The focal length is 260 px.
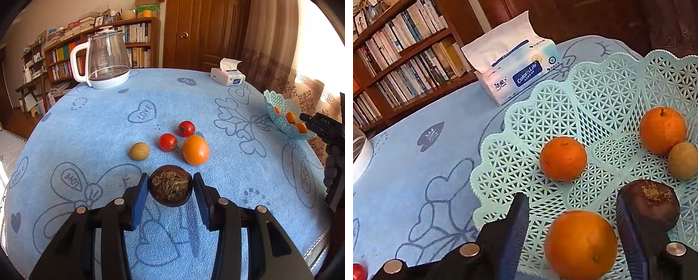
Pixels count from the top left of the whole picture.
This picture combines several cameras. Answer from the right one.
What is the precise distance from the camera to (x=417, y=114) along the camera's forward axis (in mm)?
581

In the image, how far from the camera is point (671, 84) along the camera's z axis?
21.1 centimetres

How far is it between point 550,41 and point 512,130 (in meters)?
0.212

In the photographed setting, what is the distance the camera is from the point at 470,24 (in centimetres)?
124.4

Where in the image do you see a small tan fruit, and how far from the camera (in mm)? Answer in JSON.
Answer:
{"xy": [684, 160], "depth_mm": 161}

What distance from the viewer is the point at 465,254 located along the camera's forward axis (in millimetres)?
78

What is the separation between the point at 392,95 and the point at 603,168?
167.1cm

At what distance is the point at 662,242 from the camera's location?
7.4cm

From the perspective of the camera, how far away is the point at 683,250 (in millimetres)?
66

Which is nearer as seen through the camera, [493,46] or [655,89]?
[655,89]

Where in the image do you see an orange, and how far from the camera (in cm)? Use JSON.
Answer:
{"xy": [581, 246], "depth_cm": 9.5}

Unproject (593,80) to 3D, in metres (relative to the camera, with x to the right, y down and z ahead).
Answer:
(0.069, -0.062, 0.258)

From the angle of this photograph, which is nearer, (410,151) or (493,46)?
(493,46)

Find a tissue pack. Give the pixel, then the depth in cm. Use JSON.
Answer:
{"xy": [517, 68], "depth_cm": 39.4}

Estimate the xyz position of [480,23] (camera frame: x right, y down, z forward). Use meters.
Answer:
(-0.262, -0.620, 1.317)

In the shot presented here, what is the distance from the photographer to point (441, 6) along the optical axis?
107.2cm

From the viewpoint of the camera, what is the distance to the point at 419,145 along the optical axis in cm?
44.6

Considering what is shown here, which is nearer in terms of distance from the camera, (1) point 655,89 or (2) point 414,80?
(1) point 655,89

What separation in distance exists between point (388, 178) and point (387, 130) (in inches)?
9.24

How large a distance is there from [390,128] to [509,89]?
1.233 feet
